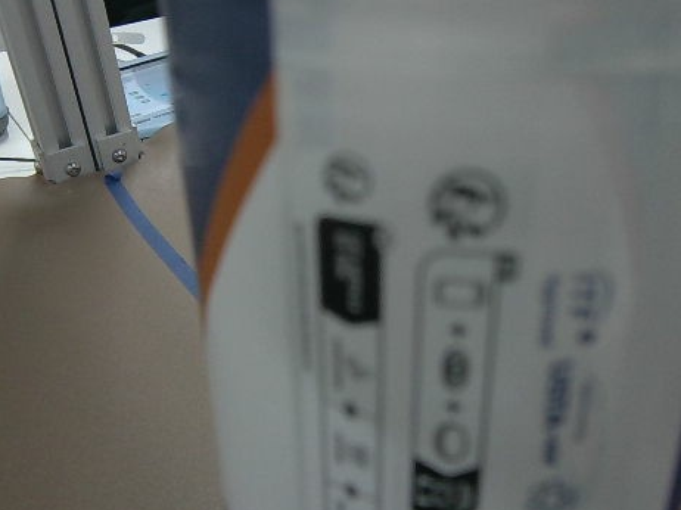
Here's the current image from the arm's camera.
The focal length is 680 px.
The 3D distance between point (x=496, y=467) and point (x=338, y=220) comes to 40mm.
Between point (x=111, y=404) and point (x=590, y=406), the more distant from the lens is point (x=111, y=404).
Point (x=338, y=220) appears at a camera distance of 81mm.
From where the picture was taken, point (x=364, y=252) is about 81mm away.
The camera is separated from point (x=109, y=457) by 288mm.
